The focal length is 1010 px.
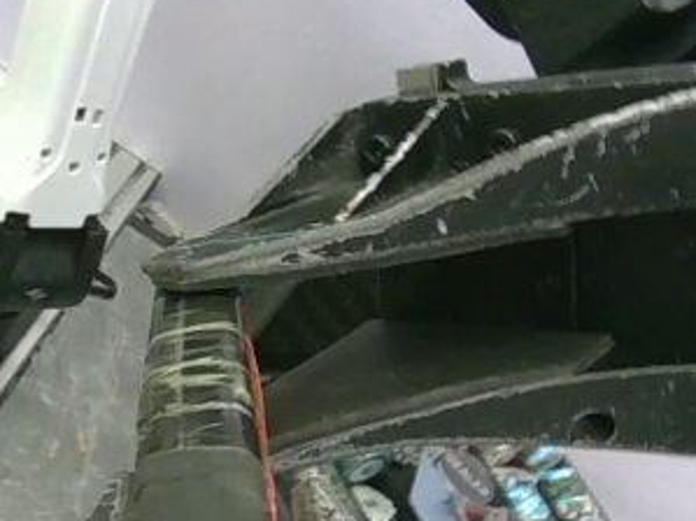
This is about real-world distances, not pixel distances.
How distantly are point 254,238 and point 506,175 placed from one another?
47mm

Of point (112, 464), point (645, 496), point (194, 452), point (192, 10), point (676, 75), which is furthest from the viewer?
point (645, 496)

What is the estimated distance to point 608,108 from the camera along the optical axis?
0.21m

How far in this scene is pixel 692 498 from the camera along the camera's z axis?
0.98m

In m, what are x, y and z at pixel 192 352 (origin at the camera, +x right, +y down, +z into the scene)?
(-0.025, 0.014, 0.157)

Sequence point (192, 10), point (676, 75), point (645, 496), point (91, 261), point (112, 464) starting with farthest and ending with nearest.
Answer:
1. point (645, 496)
2. point (192, 10)
3. point (112, 464)
4. point (91, 261)
5. point (676, 75)

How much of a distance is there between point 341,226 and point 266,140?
2.267ft

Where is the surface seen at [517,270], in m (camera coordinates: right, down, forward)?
(0.032, 0.002, 0.201)

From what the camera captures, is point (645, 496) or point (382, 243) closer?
point (382, 243)

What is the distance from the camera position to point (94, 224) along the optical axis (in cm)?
56.4

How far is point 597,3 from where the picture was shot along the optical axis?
0.963 feet

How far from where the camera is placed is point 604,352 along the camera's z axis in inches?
7.91

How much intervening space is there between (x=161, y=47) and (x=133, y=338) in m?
0.26

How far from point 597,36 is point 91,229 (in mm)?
346

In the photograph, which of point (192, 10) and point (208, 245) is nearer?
point (208, 245)

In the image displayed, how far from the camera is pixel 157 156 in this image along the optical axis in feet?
2.96

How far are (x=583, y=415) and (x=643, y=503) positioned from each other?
0.86 meters

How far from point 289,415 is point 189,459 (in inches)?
2.39

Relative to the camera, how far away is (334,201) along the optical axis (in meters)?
0.21

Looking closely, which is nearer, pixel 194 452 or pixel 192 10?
pixel 194 452

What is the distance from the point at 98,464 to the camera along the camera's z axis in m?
0.64

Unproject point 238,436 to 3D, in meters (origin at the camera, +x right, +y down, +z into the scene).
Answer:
(-0.015, 0.024, 0.134)

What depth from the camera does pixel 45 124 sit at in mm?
503
